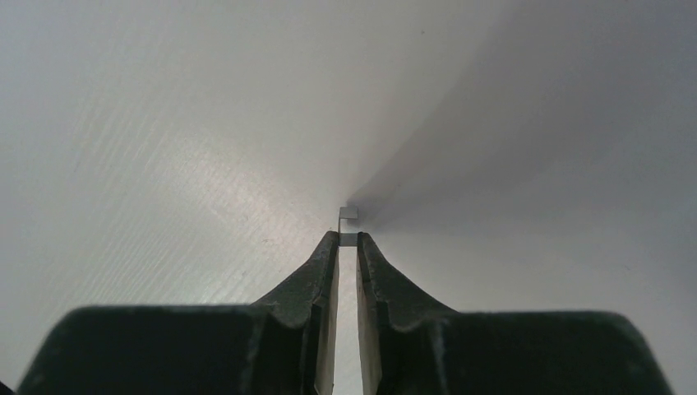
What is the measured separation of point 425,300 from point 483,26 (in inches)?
3.93

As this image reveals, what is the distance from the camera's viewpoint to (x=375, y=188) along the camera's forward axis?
0.150 metres

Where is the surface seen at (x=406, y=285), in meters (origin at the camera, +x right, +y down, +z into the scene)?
(0.014, 0.022, 0.089)

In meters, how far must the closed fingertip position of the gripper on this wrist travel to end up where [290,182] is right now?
0.036

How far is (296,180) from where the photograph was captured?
0.156m

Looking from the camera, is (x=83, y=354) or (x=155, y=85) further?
(x=155, y=85)

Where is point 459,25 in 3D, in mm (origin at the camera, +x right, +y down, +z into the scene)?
(39, -61, 126)

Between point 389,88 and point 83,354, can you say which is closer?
point 83,354

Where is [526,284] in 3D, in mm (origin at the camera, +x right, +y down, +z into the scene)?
(75, 37, 150)

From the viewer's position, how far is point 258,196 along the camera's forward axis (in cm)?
16.2

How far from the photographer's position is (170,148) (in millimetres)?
163

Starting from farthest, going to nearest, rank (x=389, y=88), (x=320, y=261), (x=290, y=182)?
1. (x=290, y=182)
2. (x=389, y=88)
3. (x=320, y=261)

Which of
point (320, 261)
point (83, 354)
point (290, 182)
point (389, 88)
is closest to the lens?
point (83, 354)

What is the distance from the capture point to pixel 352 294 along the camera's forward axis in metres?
0.169

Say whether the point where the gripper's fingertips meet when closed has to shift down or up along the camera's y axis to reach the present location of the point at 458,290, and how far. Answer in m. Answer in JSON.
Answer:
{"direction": "down", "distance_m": 0.024}

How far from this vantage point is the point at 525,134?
13.2 centimetres

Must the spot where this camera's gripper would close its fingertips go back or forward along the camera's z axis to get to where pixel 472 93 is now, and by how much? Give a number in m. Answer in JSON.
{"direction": "back", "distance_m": 0.018}

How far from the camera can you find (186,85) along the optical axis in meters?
0.152

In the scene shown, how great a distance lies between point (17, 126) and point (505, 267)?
0.244 m

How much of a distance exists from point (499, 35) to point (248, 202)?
12.3 cm

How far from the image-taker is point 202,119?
15.6 centimetres

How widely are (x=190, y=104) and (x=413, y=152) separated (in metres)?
0.099

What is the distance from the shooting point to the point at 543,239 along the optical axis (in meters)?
0.143

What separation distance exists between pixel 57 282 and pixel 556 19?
11.07 inches

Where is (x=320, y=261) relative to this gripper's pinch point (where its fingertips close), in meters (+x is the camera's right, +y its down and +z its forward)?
(-0.008, 0.002, -0.042)

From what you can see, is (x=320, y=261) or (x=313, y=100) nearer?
(x=320, y=261)

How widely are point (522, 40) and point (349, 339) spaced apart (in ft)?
0.493
